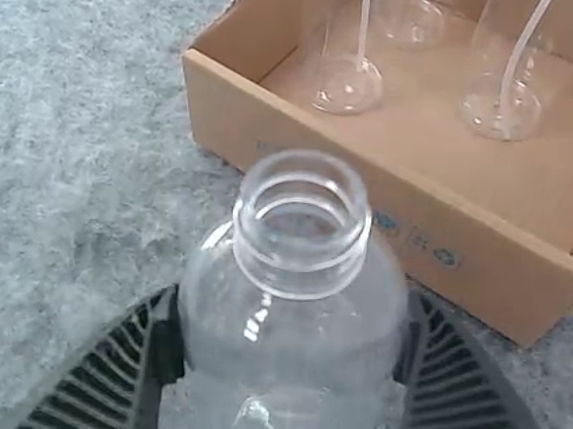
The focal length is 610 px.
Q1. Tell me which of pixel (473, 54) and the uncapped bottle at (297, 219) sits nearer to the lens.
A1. The uncapped bottle at (297, 219) is closer.

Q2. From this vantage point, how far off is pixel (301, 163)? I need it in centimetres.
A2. I'd estimate 10.7 centimetres.

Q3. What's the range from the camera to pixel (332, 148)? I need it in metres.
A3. Somewhere near 0.207 metres.

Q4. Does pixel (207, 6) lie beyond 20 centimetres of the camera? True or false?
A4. true

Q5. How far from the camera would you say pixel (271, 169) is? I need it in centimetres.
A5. 10.7 centimetres or so.

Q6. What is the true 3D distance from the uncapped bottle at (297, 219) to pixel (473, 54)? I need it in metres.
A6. Roughly 0.201 metres in a straight line.

